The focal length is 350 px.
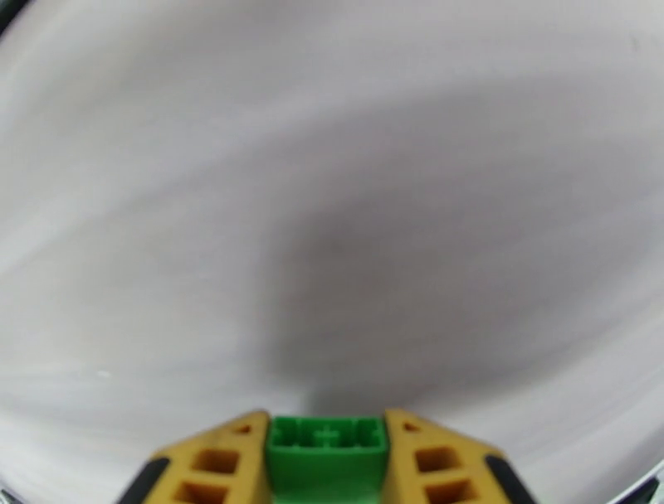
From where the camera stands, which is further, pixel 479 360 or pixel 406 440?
pixel 479 360

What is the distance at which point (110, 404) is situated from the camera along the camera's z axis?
127 millimetres

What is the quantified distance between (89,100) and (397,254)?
0.14m

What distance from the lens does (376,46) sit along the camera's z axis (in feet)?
0.31

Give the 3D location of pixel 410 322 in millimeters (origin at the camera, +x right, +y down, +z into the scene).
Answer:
(26, 21, 106)

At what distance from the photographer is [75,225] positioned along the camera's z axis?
11.5cm

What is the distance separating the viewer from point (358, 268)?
0.344 ft

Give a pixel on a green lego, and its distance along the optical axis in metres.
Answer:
(329, 448), 0.078 metres

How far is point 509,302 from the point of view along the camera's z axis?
3.98 inches

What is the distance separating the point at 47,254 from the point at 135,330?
0.209 ft

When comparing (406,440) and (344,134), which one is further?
(344,134)

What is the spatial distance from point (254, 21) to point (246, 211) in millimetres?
68

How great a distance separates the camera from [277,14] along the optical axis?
95mm

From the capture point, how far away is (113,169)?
0.11 meters

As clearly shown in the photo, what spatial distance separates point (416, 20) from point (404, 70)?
0.84 inches

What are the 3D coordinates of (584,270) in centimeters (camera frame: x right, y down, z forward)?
(9.1, 0.6, 9.6)

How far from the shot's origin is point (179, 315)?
0.11 metres
